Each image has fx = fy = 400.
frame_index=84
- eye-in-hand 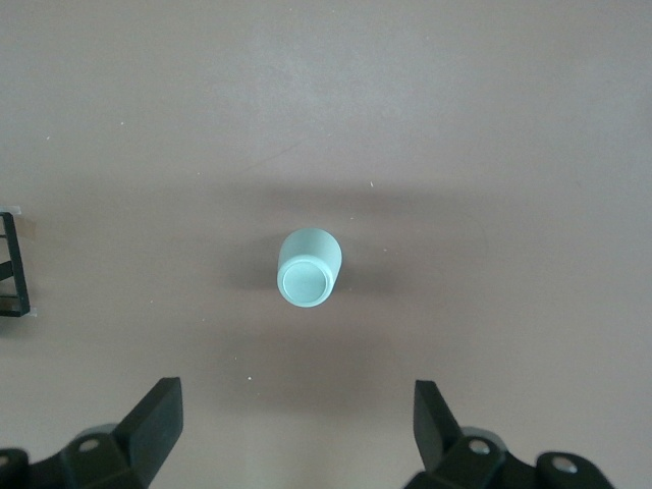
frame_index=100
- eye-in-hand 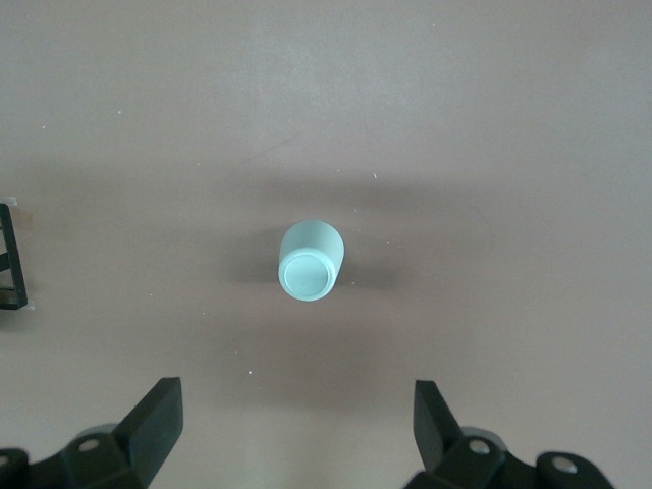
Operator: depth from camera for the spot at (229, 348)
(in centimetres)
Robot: 50.8cm
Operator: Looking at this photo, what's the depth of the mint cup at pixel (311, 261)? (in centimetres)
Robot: 38.1cm
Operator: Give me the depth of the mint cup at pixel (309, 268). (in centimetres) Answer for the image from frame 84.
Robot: 38.9cm
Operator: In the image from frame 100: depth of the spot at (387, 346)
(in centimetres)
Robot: 50.2cm
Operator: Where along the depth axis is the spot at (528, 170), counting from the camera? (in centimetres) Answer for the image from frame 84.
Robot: 44.2cm
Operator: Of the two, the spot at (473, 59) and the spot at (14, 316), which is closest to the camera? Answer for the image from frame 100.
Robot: the spot at (473, 59)
